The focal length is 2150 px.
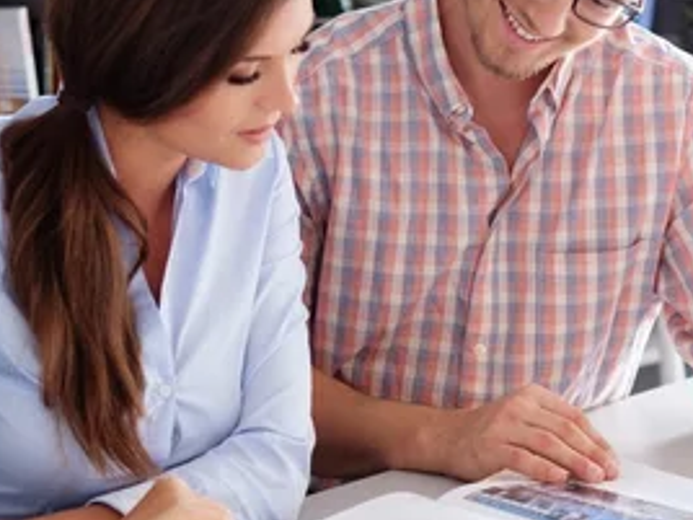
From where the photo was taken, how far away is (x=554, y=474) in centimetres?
172

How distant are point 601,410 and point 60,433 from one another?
1.88 ft

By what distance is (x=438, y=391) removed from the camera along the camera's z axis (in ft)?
6.87

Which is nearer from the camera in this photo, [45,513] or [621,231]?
[45,513]

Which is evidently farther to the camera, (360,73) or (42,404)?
(360,73)

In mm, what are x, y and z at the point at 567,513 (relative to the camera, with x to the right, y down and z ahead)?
(168, 193, 1628)

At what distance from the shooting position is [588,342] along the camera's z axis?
2102mm

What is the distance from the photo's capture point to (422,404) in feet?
6.72

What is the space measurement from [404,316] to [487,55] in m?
0.27

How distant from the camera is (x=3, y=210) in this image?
1.60m

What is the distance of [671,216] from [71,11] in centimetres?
71

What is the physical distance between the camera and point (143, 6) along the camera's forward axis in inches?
60.7

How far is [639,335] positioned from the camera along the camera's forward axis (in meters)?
2.15

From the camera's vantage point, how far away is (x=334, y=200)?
2073 millimetres

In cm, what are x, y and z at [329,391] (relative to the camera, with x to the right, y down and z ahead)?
(-2, 12, 199)

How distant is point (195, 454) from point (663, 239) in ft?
1.88

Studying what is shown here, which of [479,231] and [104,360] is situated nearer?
[104,360]

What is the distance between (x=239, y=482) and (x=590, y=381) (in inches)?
23.8

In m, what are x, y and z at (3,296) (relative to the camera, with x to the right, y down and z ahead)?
(-0.25, 0.03, 1.59)

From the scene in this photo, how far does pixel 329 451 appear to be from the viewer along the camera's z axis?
1.98m

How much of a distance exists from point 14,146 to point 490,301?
590mm
